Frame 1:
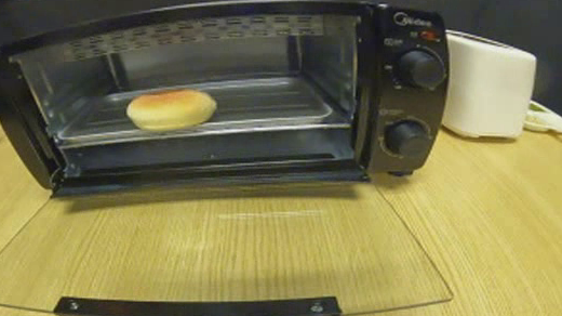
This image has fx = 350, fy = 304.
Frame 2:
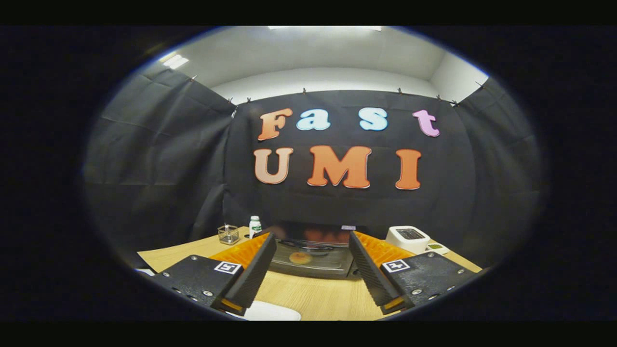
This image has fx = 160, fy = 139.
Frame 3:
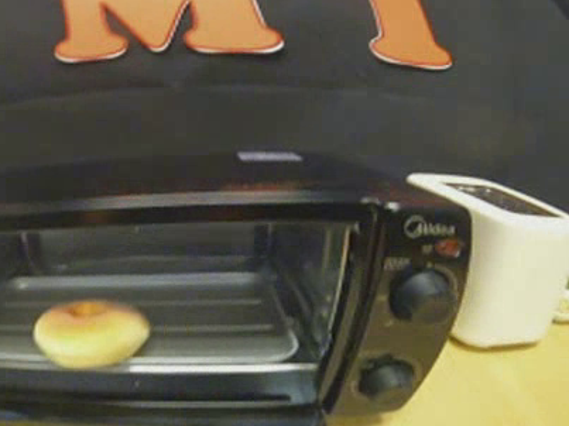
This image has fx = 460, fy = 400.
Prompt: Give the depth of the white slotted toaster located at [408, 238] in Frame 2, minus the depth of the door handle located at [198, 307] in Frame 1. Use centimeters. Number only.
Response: 25

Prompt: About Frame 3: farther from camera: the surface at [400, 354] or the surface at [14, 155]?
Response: surface at [14, 155]

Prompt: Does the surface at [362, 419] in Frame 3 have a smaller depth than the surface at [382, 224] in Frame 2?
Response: yes

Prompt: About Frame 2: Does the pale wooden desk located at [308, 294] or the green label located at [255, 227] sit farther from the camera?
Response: green label

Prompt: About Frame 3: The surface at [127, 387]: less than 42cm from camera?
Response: yes

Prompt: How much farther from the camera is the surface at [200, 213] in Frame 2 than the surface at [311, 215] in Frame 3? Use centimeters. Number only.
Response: 67

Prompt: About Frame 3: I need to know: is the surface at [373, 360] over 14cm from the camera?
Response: yes

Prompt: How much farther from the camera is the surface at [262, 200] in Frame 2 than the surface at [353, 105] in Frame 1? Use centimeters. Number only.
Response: 74

